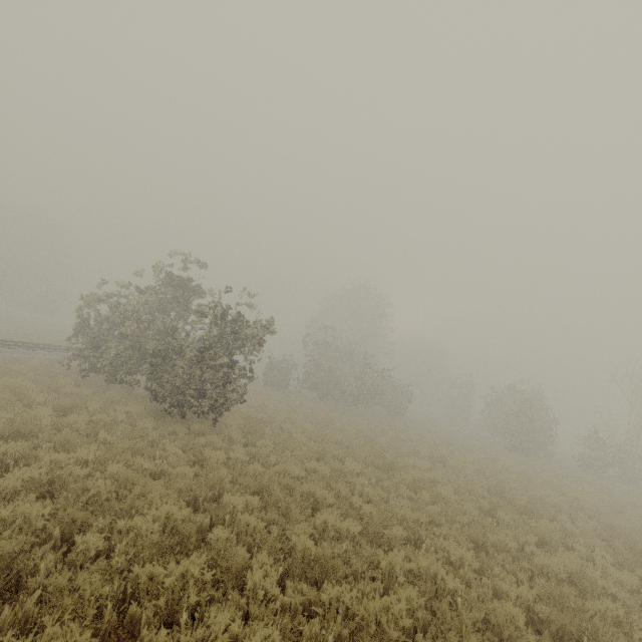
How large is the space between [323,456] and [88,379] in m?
12.0

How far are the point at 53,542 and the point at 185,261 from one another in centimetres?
1312

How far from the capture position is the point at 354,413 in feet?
92.1

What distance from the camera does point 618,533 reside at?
10.6m

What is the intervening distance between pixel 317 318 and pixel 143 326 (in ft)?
103

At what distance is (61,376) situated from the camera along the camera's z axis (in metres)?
15.3

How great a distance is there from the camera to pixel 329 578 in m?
5.30

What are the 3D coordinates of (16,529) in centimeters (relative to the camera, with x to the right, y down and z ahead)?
(-435, 297, 459)

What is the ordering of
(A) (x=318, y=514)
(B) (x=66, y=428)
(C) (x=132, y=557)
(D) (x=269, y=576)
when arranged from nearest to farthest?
1. (C) (x=132, y=557)
2. (D) (x=269, y=576)
3. (A) (x=318, y=514)
4. (B) (x=66, y=428)

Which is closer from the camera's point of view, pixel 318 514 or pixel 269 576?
pixel 269 576

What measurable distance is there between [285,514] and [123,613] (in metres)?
3.18

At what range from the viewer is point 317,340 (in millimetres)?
32938

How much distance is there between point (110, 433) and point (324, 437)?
8494 mm

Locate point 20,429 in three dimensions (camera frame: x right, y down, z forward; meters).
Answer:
(-7.27, 2.63, 7.77)

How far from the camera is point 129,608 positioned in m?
3.95

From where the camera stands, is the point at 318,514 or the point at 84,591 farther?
the point at 318,514

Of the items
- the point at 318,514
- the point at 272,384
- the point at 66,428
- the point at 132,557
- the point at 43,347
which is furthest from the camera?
the point at 272,384

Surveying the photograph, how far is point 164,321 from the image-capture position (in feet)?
46.8

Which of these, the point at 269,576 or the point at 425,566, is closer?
the point at 269,576
